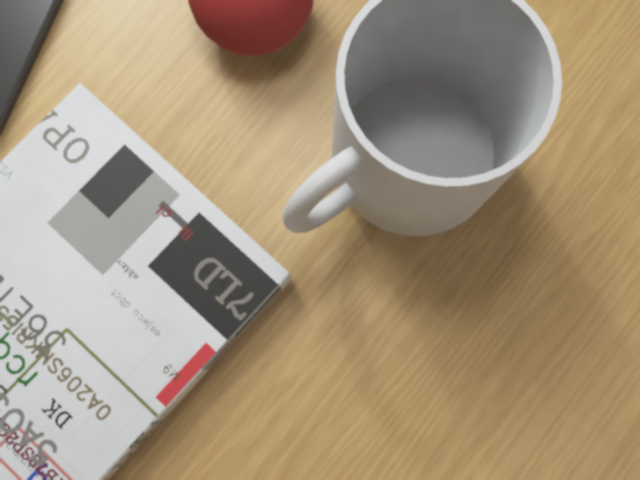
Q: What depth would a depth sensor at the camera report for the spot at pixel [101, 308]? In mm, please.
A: ~367 mm.
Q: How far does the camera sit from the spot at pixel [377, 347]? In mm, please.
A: ~384 mm.
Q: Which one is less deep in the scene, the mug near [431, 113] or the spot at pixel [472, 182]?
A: The spot at pixel [472, 182].
